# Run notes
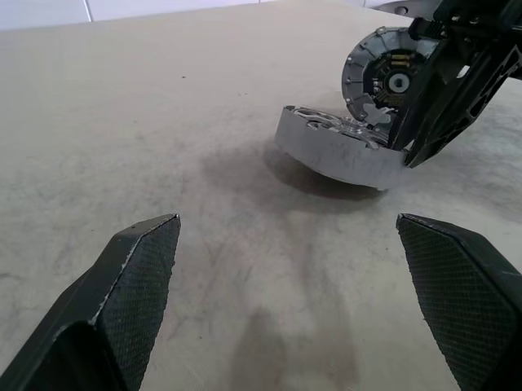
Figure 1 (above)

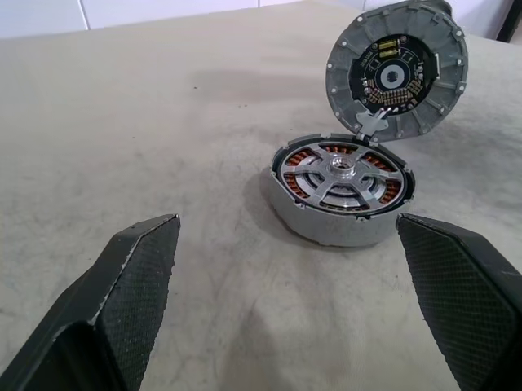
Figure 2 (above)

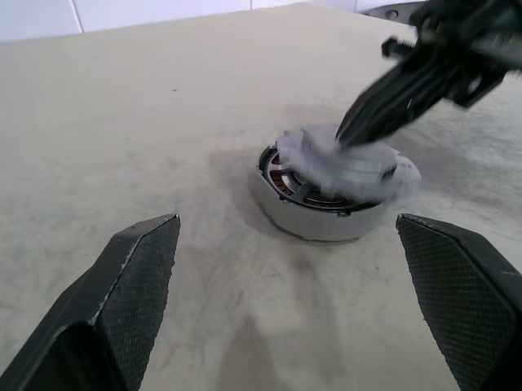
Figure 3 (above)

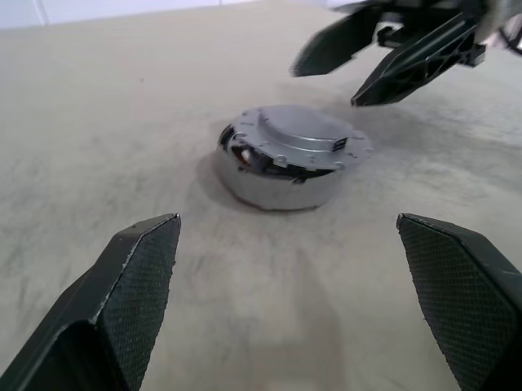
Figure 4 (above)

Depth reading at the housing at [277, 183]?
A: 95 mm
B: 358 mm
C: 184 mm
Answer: C
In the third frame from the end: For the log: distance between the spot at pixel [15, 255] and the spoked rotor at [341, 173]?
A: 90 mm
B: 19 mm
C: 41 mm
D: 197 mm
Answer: D
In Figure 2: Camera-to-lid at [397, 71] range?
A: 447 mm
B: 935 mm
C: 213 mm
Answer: C
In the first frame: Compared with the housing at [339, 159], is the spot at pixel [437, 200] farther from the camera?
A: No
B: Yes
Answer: B
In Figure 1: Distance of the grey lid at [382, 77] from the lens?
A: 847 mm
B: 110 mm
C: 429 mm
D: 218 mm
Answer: D
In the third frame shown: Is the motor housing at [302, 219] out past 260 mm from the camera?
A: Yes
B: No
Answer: B
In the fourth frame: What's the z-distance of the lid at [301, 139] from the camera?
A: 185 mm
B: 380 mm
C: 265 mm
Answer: A
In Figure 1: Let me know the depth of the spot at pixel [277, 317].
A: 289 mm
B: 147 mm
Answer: B
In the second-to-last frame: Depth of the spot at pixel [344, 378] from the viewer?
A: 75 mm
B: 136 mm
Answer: B
